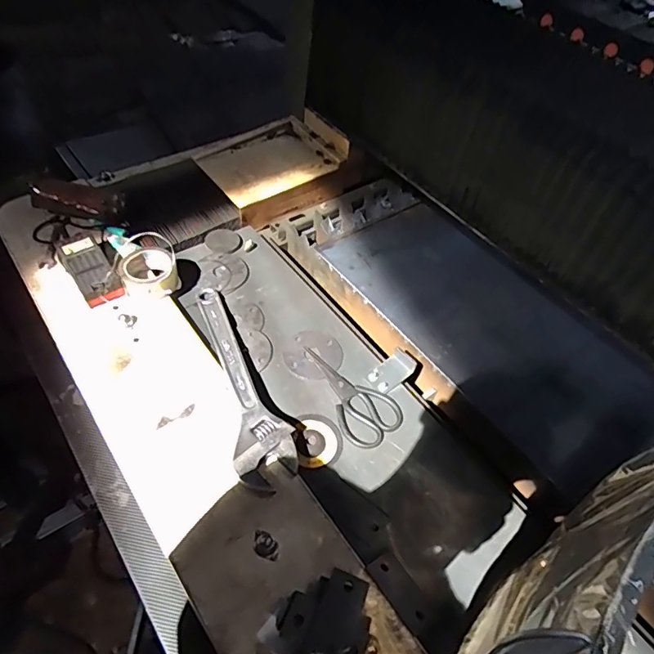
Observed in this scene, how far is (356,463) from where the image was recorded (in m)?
0.785

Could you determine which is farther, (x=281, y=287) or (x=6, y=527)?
(x=6, y=527)

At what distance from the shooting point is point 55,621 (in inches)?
50.22

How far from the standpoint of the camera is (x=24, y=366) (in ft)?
5.536

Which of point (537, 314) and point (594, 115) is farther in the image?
point (537, 314)

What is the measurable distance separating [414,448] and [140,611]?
97.1cm

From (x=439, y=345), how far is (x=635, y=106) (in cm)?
49.3

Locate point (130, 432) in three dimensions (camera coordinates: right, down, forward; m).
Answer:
(-0.308, 0.166, 0.775)

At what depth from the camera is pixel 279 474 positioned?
733 mm

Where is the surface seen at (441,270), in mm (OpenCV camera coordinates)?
(229, -114, 995)

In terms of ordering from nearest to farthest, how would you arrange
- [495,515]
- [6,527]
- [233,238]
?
[495,515] → [233,238] → [6,527]

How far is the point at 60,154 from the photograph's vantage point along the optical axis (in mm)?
2431

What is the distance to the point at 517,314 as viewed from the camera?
0.974 m

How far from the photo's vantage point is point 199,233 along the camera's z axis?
3.568 feet

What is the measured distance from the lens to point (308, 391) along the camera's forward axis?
2.843 ft

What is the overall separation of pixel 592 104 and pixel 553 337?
0.418 metres

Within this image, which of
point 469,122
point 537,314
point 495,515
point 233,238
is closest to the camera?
point 495,515

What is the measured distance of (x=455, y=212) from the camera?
3.304 feet

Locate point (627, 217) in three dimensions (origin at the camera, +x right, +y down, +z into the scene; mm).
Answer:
(444, -163, 732)

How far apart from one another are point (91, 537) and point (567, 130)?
4.922 ft

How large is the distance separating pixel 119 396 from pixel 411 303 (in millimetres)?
552

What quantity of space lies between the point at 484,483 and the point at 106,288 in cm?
71.9

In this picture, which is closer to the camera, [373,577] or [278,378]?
[373,577]
